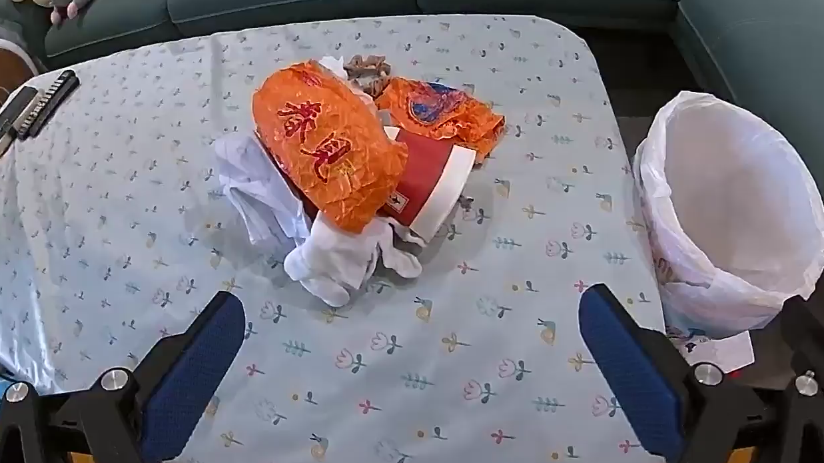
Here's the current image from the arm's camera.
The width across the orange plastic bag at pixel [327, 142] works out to 8.0 cm.
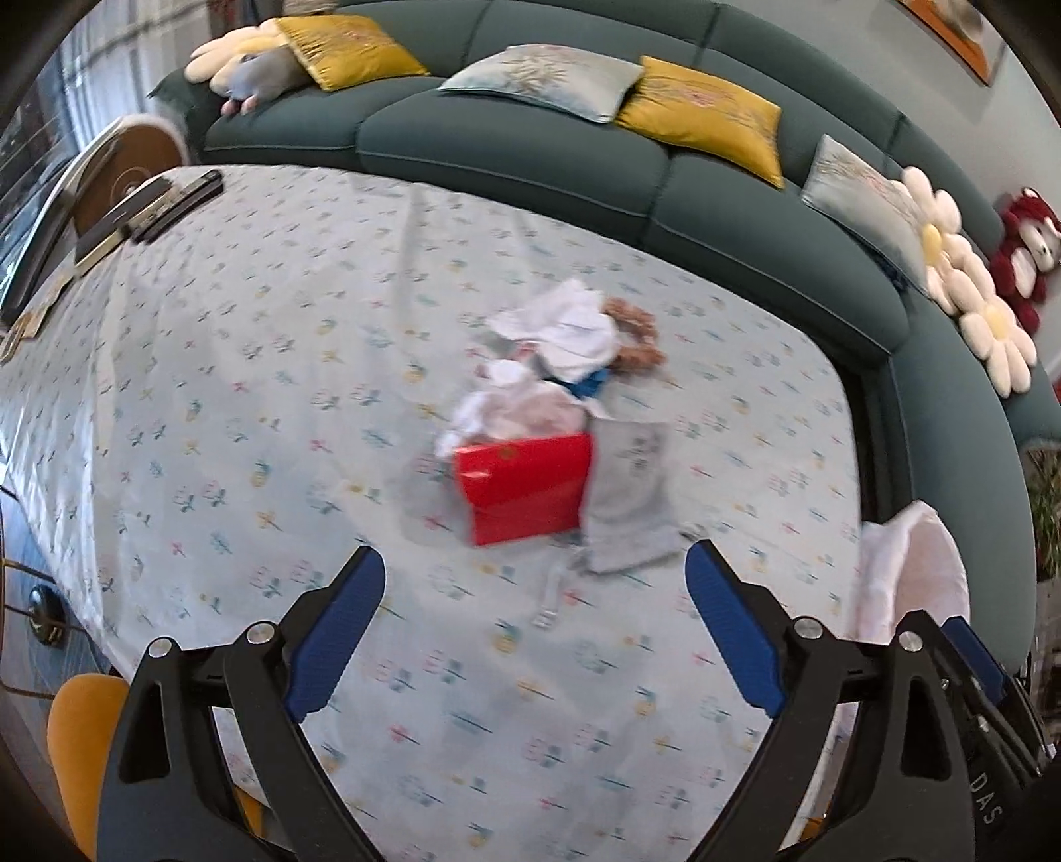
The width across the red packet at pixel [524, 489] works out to 7.1 cm.
